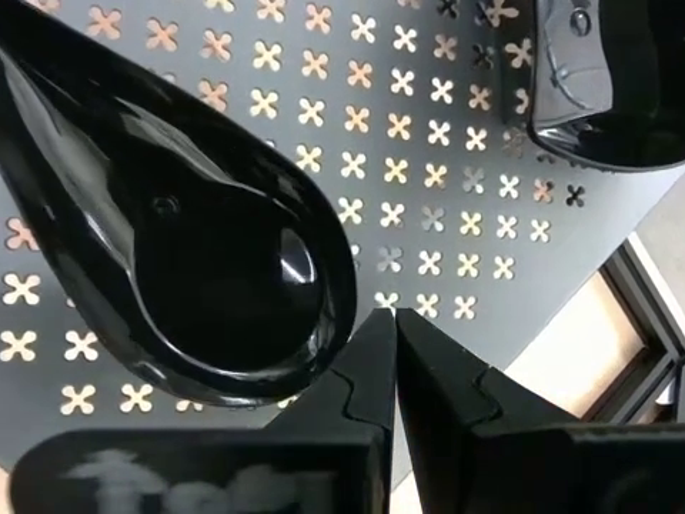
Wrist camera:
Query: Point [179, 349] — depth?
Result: 0.102 metres.
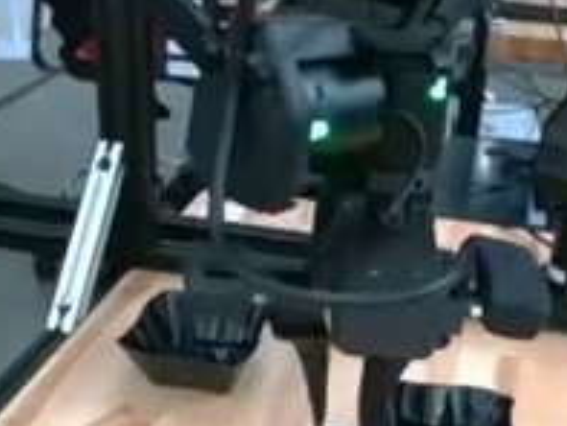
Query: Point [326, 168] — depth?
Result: 0.438 metres.
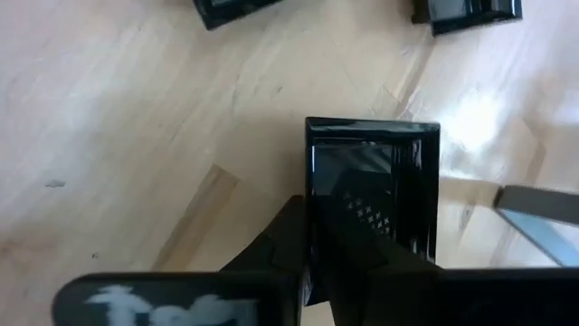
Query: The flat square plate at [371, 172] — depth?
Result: 0.112 metres.
